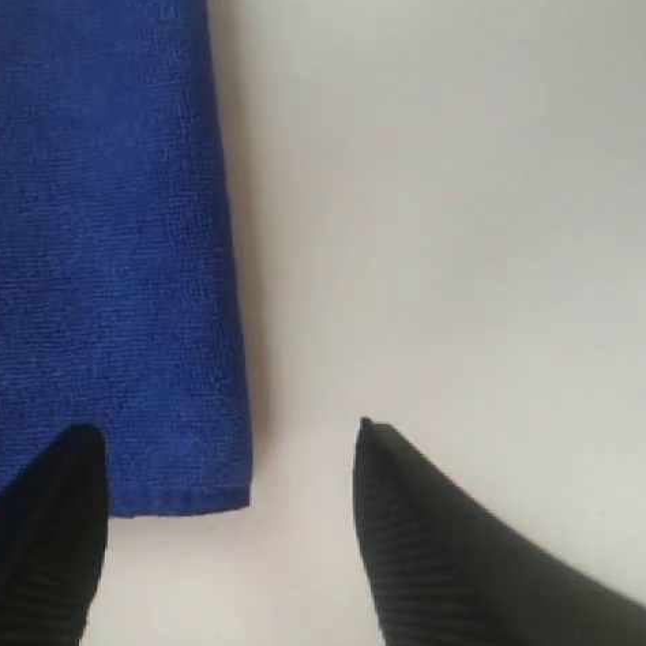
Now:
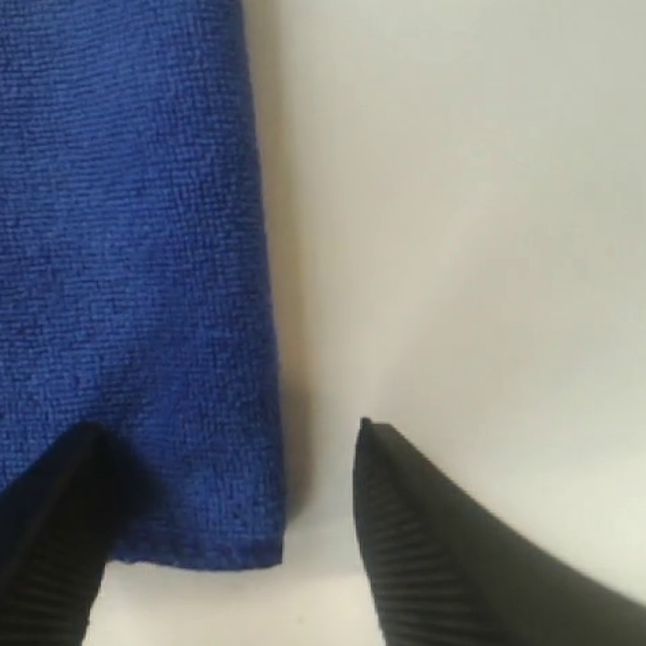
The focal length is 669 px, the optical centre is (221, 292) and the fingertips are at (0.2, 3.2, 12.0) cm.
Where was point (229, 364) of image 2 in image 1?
[210, 356]
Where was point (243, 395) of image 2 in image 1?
[221, 379]
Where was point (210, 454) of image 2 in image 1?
[198, 424]
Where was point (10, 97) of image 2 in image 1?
[41, 160]
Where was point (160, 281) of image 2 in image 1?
[154, 296]
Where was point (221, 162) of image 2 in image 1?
[201, 208]
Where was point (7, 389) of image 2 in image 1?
[38, 378]
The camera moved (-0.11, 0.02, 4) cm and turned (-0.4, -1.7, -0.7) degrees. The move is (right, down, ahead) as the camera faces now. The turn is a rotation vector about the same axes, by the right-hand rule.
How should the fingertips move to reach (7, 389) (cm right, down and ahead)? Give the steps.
Match in image 1: (38, 378)
Lens distortion: small
Without the rotation = (38, 378) rotated by (0.4, 1.7, 0.7) degrees = (58, 371)
Disparity in x = 58 − 7 = 51 px
Pixels from centre = 58 − 221 = -163 px
Depth = (focal length × move right − pixels from centre × move ahead) ÷ disparity = (669 × (-0.11) − (-163) × 4) ÷ 51 = (-73.59 − (-652)) ÷ 51 = 578.41 ÷ 51 = 11.3 cm
Right of the camera = (x − centre x) × depth ÷ focal length = (7 − 221) × 11.3 ÷ 669 = -3.6 cm
Down from the camera = (y − centre y) × depth ÷ focal length = (389 − 292) × 11.3 ÷ 669 = 1.6 cm
Offset = (right, down, depth) − fingertips = (-3.6, 1.6, 11.3) − (0.2, 3.2, 12.0) = (-3.8, -1.6, -0.7) cm
Between the fingers? maybe
